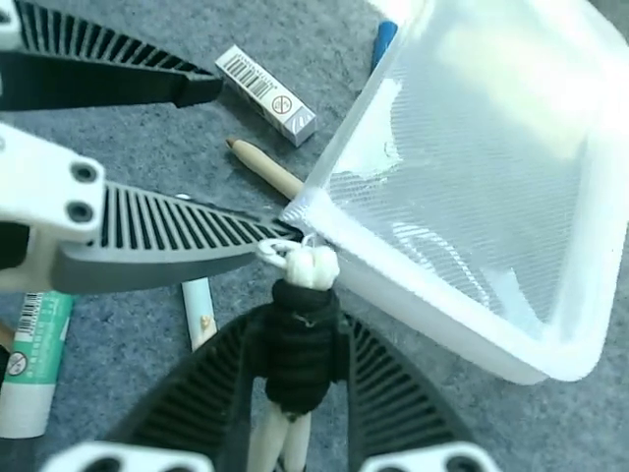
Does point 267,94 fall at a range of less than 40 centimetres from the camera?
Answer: Yes.
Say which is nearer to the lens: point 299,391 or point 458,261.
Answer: Point 299,391.
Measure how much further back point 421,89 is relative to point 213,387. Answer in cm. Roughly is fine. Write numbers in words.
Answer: Twelve centimetres.
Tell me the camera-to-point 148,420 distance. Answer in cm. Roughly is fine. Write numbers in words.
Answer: Eight centimetres.
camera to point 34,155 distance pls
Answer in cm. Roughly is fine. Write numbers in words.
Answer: Nine centimetres.
